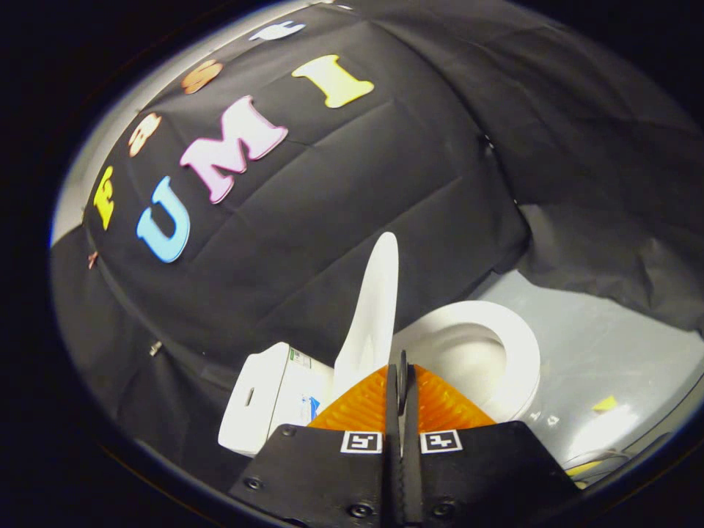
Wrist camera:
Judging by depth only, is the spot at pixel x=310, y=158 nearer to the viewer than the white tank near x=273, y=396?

No.

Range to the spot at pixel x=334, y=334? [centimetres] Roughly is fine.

86

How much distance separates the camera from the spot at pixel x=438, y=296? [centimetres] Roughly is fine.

80

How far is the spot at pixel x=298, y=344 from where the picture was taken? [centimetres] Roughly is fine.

88

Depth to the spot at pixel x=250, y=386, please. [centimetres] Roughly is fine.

43

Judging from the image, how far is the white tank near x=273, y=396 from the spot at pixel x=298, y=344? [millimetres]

545

